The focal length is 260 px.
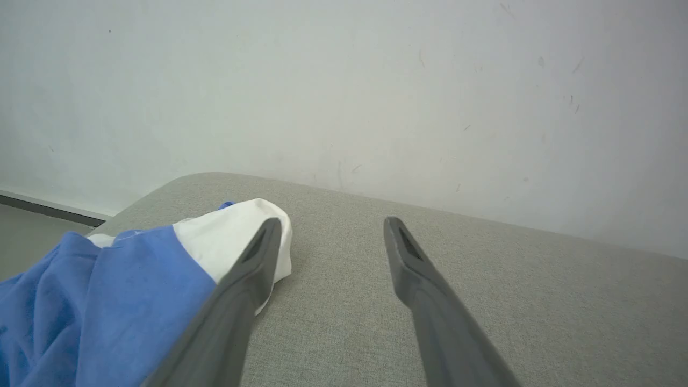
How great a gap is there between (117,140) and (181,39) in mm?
347

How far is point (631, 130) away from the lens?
0.47 metres

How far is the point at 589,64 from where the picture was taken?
1.421 ft

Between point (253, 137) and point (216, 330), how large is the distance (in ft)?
1.96

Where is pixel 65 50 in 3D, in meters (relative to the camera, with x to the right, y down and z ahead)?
(-0.640, -0.321, 0.578)

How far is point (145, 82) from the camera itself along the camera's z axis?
587 millimetres

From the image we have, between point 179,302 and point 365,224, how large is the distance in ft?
0.82

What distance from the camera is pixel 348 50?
1.610 feet

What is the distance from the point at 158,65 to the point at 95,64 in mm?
172

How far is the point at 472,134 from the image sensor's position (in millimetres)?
526

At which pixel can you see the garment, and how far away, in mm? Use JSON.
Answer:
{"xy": [107, 290], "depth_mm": 172}

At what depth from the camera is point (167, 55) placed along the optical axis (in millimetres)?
549

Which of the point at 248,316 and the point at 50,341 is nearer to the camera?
the point at 248,316

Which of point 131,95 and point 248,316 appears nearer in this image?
point 248,316

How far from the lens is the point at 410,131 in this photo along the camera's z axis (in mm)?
544

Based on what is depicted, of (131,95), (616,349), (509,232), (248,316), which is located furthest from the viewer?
(131,95)

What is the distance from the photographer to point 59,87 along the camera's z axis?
2.058ft

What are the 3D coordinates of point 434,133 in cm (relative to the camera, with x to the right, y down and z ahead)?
(18.8, -11.2, 53.7)
